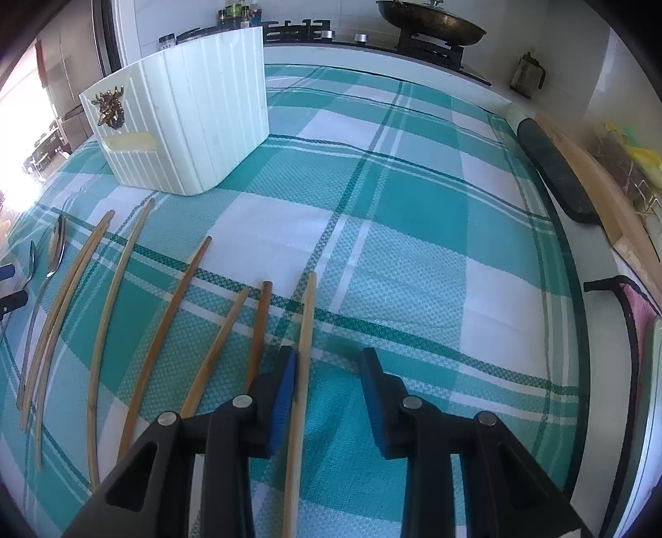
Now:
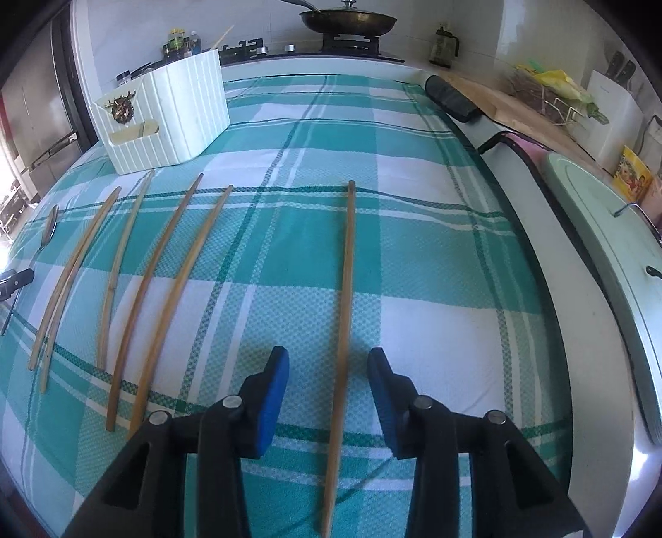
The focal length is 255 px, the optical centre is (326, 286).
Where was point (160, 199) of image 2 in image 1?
[150, 264]
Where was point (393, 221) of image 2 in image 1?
[463, 414]
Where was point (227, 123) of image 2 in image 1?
[265, 135]
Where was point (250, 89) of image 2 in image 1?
[307, 80]
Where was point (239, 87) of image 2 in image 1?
[294, 75]
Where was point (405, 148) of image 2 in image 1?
[501, 249]
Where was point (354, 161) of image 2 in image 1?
[437, 271]
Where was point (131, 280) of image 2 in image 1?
[114, 404]
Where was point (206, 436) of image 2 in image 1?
on the gripper
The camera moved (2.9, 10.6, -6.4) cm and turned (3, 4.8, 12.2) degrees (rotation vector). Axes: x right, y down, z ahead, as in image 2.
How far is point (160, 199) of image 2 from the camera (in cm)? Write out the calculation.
In image 1: (150, 264)
Lens distortion: too large to triangulate
Estimated depth ≈ 20.1 cm
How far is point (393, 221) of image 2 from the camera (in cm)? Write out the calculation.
In image 1: (463, 414)
Lens distortion: too large to triangulate
Estimated depth ≈ 17.7 cm
